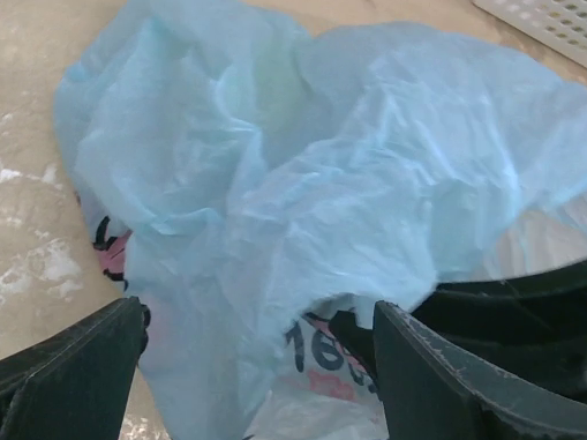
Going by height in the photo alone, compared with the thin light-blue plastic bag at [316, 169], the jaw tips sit lower.
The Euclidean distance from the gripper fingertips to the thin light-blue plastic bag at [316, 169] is 8.1 centimetres.
